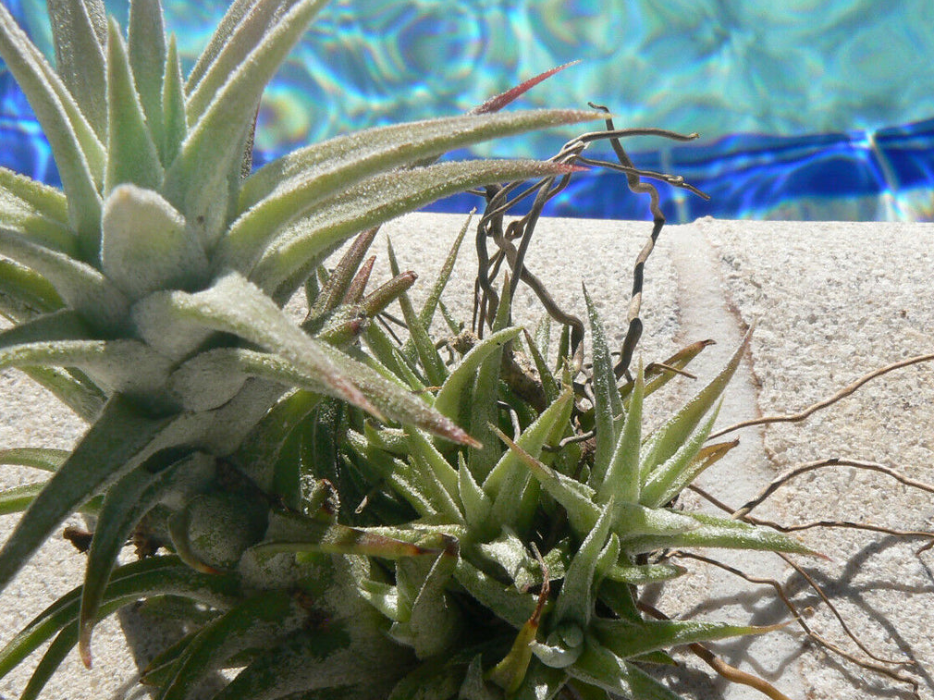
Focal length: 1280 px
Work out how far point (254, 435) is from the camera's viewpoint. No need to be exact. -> about 7 inches
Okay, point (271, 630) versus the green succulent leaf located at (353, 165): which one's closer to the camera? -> the green succulent leaf located at (353, 165)
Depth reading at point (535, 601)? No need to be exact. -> about 7 inches
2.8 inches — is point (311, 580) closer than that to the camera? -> no
